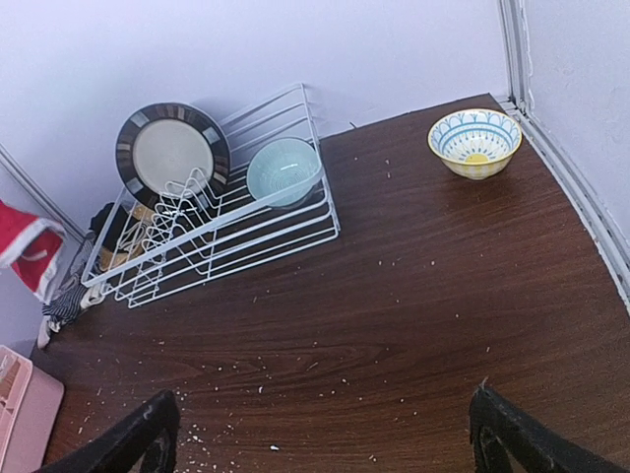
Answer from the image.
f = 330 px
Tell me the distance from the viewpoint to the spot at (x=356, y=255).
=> 15.9 inches
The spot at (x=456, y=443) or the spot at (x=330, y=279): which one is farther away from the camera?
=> The spot at (x=330, y=279)
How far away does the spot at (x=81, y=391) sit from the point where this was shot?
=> 16.9 inches
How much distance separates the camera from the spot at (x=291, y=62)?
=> 20.3 inches
